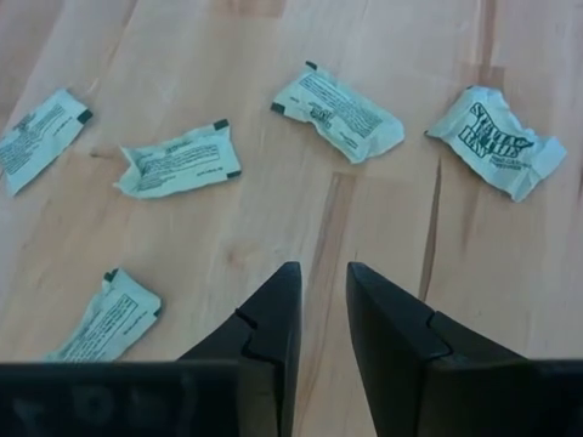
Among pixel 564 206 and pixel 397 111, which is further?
pixel 397 111

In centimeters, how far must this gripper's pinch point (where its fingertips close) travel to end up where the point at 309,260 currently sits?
5.4

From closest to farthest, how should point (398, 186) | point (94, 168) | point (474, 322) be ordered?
point (474, 322)
point (398, 186)
point (94, 168)

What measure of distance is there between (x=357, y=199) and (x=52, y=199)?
5.73 inches

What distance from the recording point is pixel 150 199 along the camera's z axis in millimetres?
183

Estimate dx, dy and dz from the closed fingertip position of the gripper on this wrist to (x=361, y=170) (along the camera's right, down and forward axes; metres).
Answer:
(0.019, -0.039, 0.063)

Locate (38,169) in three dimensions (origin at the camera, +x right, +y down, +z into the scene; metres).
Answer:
(-0.125, -0.024, 0.194)

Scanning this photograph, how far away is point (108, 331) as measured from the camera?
0.522 ft

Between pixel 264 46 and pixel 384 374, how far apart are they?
17.3 centimetres

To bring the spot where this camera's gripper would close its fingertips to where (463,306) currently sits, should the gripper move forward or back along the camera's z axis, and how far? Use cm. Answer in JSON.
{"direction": "forward", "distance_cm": 4.0}

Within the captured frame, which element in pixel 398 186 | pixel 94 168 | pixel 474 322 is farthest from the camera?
pixel 94 168

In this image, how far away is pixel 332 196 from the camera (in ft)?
0.56

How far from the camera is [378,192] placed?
0.17m

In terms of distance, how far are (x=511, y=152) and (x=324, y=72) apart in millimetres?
88

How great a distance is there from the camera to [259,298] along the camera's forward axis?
0.268ft

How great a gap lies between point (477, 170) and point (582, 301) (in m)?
0.06

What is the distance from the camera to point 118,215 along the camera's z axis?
0.600 feet

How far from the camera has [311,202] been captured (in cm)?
17.1

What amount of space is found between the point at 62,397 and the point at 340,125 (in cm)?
15.3

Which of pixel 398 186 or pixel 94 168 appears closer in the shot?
pixel 398 186

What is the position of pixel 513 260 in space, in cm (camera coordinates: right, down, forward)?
(8.6, 1.6, 15.2)

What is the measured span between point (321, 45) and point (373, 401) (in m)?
0.17

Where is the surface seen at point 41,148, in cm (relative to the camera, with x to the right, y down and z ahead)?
(-12.4, -3.5, 19.6)

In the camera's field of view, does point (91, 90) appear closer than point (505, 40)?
No

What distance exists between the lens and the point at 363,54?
0.19 meters

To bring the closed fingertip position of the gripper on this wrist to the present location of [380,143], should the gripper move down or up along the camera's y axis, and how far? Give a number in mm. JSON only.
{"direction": "up", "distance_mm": 50}

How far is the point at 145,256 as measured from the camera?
0.17 m
